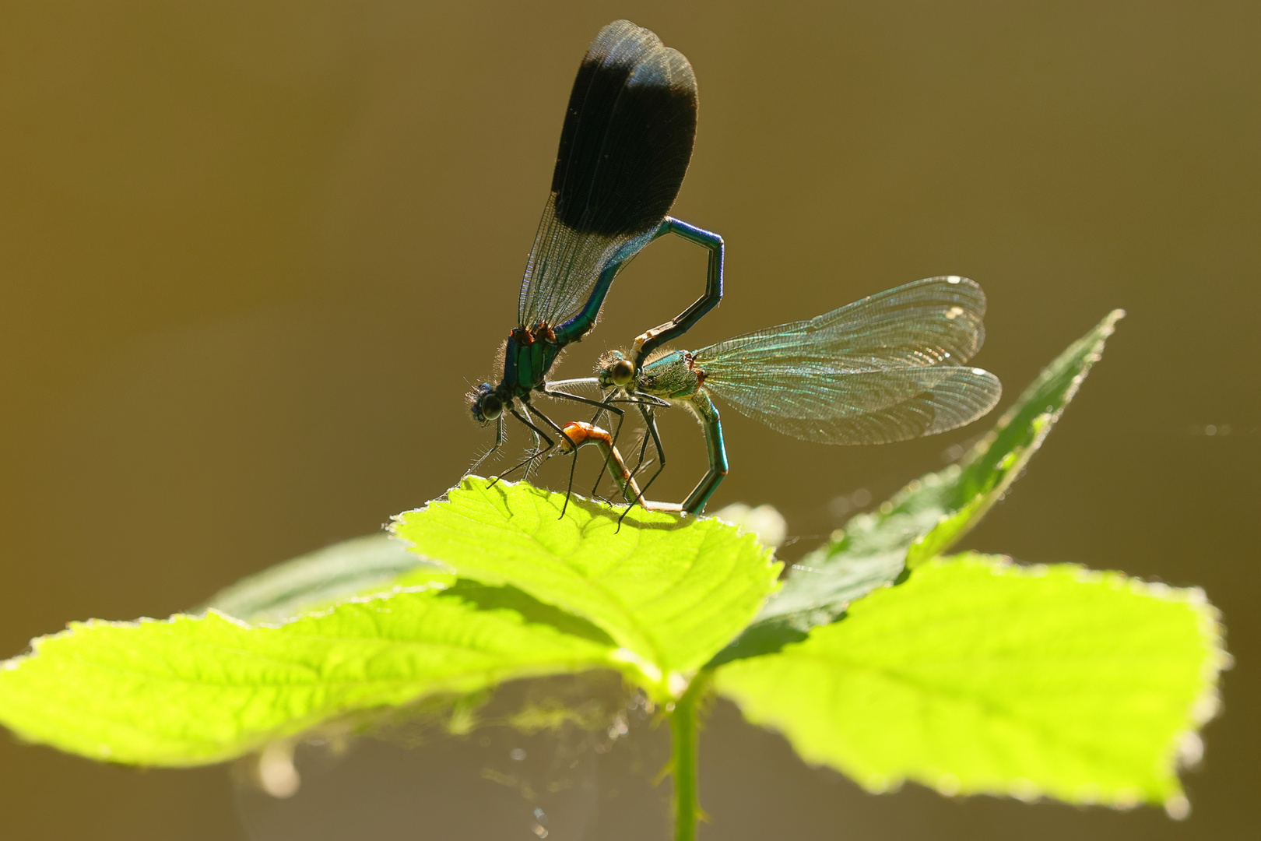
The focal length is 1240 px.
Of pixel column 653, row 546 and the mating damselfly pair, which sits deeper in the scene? The mating damselfly pair
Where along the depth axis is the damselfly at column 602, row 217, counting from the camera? Around 13.6 centimetres
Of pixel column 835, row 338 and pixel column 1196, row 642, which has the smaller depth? Pixel column 1196, row 642
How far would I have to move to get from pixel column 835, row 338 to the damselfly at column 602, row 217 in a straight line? Around 3.0 centimetres
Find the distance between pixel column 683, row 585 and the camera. Around 9.0 centimetres
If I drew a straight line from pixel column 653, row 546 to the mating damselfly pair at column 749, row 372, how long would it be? Around 5.6 centimetres
